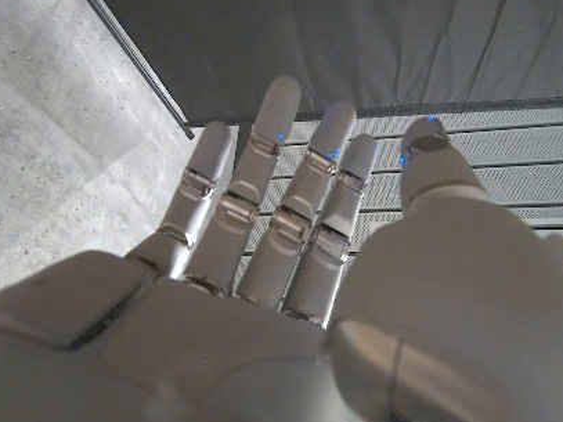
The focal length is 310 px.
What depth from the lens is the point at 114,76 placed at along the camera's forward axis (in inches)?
32.16

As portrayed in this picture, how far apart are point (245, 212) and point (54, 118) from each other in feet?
2.341

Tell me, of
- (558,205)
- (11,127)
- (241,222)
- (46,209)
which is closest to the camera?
(241,222)

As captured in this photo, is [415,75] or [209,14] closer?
[209,14]

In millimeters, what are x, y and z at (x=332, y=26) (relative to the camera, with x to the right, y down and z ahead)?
(102, -340, 636)

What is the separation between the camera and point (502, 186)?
4.586 ft

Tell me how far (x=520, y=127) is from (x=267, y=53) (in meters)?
1.343

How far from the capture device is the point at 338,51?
0.682 m

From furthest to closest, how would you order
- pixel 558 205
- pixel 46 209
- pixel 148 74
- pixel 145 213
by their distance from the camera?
pixel 558 205 > pixel 145 213 > pixel 148 74 > pixel 46 209

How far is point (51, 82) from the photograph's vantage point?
0.640 meters

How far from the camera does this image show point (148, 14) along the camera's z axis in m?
0.660

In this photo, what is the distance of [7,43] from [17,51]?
1.7cm

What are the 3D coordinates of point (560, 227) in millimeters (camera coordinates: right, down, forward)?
(1242, 72, 1375)

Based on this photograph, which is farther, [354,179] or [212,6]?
[212,6]

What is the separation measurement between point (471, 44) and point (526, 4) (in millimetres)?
93

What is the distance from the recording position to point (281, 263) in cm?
11.4

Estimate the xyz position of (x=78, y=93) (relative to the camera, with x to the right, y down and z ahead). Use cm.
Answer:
(-45.9, -24.4, 70.3)

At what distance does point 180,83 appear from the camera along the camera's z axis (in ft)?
2.651

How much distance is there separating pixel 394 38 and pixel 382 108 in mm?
183

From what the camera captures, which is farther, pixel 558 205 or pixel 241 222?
pixel 558 205

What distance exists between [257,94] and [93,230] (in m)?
0.508

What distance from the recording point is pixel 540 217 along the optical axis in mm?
1383

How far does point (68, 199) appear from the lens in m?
0.660
